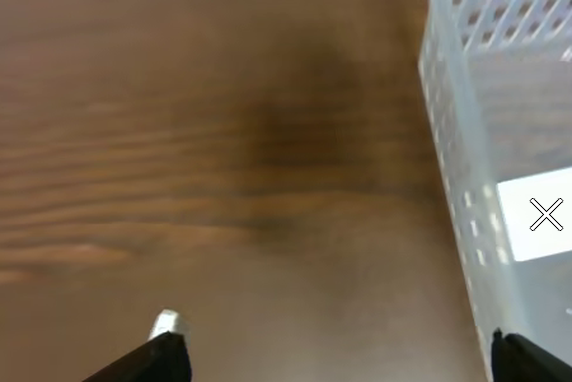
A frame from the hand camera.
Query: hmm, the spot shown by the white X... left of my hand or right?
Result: right
